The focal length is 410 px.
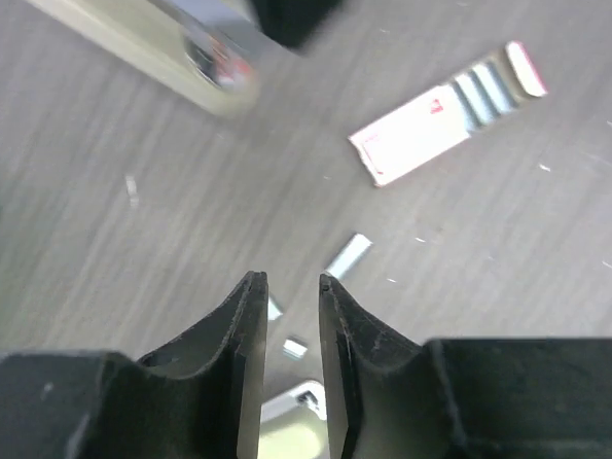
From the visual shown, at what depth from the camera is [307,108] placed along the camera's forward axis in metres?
0.283

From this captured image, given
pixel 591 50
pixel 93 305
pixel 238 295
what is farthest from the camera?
pixel 93 305

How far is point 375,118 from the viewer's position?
279 millimetres

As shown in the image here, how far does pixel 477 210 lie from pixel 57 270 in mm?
317

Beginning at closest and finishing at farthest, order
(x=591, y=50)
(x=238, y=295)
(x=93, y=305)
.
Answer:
(x=238, y=295) < (x=591, y=50) < (x=93, y=305)

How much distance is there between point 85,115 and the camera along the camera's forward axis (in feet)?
0.980

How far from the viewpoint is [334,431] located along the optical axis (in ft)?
0.302

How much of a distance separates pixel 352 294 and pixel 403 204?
2.90 inches

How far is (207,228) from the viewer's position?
29.6 centimetres

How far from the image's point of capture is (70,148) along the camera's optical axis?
302mm

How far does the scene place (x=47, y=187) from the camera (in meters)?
0.306

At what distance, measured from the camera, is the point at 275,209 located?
0.954ft

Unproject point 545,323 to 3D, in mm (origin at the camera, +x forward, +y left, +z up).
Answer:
(279, -166, -65)

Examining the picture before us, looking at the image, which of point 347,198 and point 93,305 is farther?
point 93,305

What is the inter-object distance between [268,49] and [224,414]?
0.878 ft

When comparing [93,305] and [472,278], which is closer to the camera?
[472,278]

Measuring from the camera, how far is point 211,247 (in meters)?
0.297

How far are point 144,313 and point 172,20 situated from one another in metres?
0.233

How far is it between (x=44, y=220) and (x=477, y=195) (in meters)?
0.322

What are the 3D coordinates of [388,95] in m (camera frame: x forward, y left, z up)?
(0.278, -0.056, 0.092)

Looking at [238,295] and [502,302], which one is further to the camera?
[502,302]

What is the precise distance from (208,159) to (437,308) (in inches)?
7.70

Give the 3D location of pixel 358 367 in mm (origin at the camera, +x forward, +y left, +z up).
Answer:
(65, -8, -22)
